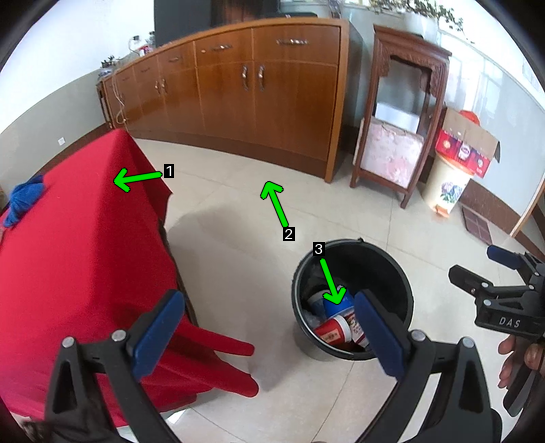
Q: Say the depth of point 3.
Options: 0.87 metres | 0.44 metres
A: 0.44 metres
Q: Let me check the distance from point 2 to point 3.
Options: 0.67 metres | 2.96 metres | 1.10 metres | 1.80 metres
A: 0.67 metres
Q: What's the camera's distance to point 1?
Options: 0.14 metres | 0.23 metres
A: 0.23 metres
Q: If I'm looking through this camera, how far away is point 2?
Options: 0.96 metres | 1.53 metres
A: 0.96 metres
